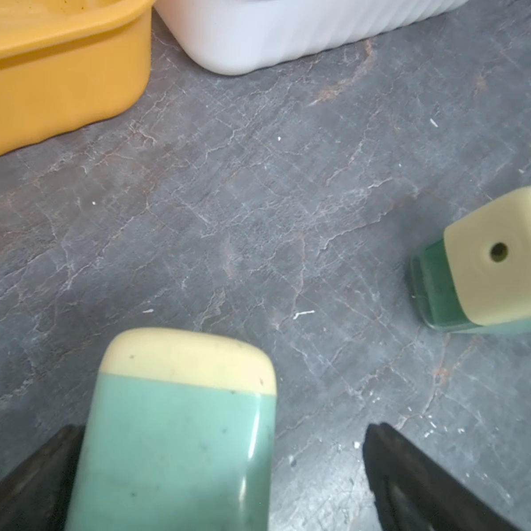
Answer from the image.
From the wrist camera, does the mint green pencil sharpener at 178,445 show up left or right of the gripper? Answer: Left
How far are the gripper fingertips from the white bin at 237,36? Answer: 21.4 cm
